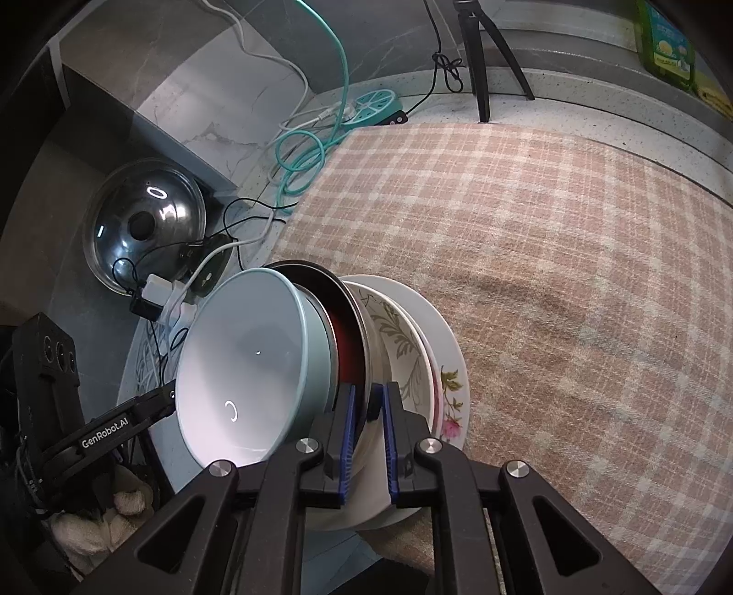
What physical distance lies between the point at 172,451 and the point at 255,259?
39.7 centimetres

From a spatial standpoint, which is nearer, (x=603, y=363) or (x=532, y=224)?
(x=603, y=363)

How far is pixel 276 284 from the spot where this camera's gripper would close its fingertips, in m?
0.071

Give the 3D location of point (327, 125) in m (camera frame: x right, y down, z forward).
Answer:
(-0.071, -0.339, 0.412)

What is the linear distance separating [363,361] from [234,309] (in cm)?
8.3

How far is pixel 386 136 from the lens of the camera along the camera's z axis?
327 millimetres

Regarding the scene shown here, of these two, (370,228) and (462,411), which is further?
(370,228)

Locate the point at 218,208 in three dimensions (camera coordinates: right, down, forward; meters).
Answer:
(-0.346, -0.254, 0.555)

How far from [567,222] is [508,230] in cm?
5.4

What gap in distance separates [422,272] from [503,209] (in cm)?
9.3

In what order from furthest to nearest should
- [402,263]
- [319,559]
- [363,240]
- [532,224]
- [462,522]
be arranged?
[319,559] > [363,240] > [402,263] > [532,224] > [462,522]

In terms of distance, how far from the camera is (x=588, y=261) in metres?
0.165

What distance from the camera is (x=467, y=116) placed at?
1.041 ft

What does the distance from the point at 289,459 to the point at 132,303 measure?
0.540 metres

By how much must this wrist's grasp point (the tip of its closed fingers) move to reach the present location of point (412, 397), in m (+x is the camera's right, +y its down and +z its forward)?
(0.027, 0.013, 0.042)

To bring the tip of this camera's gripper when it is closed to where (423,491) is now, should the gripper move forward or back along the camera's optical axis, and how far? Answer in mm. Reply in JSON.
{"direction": "back", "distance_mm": 63}

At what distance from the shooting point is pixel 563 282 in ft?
0.564

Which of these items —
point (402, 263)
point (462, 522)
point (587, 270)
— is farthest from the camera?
point (402, 263)

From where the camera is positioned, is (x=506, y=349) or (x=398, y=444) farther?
(x=506, y=349)

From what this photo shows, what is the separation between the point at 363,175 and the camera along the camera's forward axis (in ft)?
1.032

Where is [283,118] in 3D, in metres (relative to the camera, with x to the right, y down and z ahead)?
(-0.179, -0.423, 0.471)

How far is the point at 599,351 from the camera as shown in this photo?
0.479 ft

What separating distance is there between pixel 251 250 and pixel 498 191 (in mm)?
383

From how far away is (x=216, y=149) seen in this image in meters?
0.403

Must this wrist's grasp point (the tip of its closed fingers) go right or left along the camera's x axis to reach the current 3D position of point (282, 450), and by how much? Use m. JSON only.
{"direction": "left", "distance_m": 0.027}

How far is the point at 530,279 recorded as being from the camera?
186mm

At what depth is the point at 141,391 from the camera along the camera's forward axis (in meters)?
0.520
